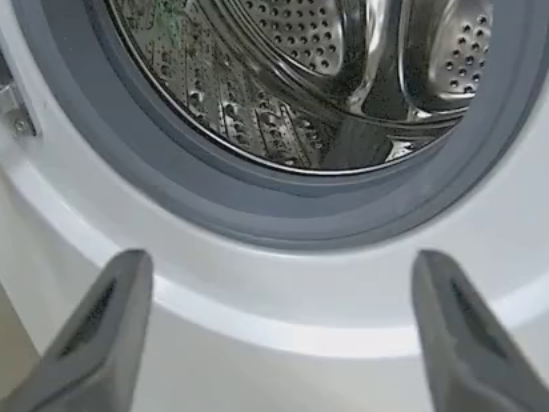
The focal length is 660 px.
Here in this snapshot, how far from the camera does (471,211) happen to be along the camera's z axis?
0.384 m

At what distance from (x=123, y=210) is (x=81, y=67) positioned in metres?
0.112

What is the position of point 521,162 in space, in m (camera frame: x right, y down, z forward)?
(0.133, -0.023, 0.355)

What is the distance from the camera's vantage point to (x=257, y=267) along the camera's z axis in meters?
0.480

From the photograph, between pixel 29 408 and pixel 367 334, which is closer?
pixel 29 408

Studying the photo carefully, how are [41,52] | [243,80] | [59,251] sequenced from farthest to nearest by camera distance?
[243,80] > [59,251] > [41,52]

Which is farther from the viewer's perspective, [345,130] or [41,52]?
[345,130]

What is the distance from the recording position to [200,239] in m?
0.492

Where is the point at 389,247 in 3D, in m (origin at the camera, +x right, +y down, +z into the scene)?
(0.074, 0.027, 0.422)

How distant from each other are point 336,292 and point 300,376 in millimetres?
84

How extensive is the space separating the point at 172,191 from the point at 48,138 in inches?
4.29

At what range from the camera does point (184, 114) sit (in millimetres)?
539

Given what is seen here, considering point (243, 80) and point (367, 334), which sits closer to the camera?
point (367, 334)

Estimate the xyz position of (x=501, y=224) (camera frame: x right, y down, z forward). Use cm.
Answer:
(13.1, 1.1, 37.9)

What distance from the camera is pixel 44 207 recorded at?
529 millimetres

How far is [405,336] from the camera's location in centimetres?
44.4

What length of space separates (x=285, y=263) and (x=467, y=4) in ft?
1.206

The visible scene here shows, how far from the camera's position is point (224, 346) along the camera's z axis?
1.698 feet

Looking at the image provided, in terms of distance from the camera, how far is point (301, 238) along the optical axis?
45.0cm

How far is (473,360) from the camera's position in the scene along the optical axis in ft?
0.286

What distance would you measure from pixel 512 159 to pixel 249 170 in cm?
20.4

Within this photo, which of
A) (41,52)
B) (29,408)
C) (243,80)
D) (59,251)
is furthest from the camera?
(243,80)

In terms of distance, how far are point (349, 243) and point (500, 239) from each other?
96 mm
